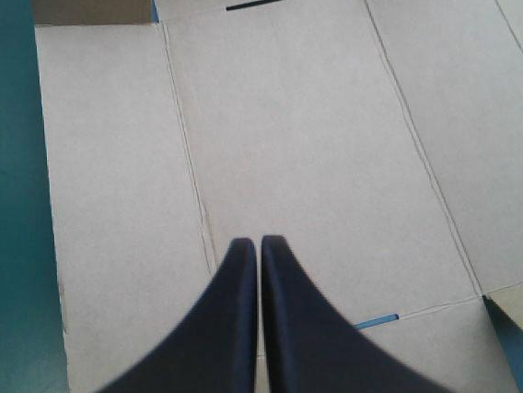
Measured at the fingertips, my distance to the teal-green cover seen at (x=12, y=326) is 27.5 cm.
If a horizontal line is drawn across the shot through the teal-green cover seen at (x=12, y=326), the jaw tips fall above it.
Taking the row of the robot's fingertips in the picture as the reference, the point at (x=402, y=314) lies below it.
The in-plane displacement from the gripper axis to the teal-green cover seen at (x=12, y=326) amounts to 16.7 cm left and 15.4 cm down.
